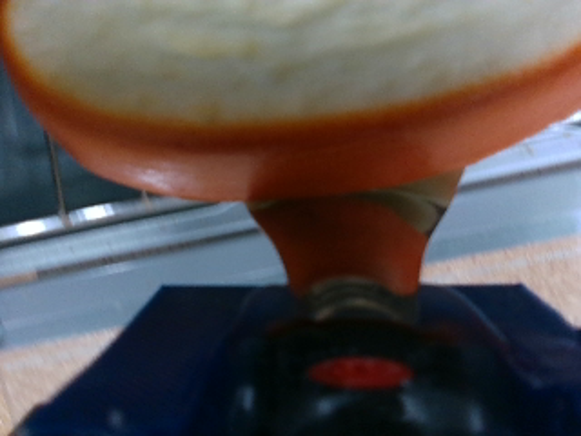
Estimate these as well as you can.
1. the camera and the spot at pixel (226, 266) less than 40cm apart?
Yes.
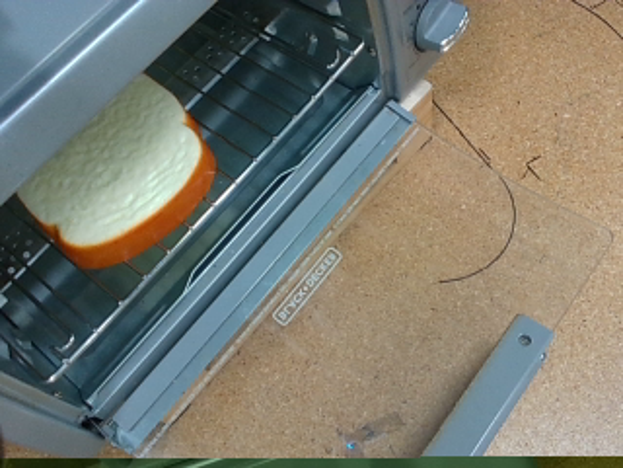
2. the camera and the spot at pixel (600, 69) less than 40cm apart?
No.
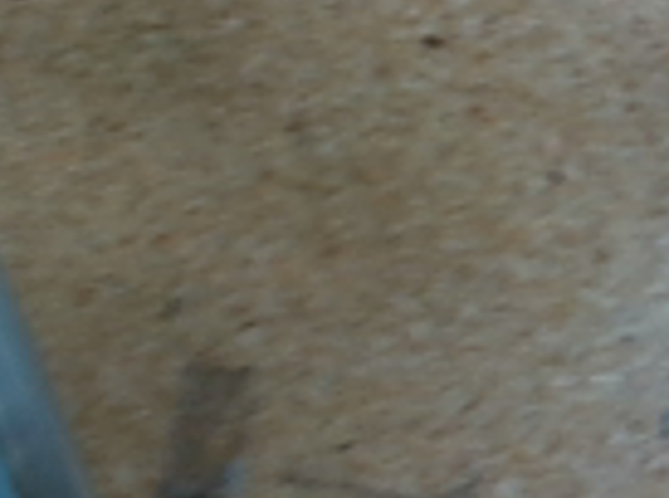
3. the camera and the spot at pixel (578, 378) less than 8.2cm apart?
No.
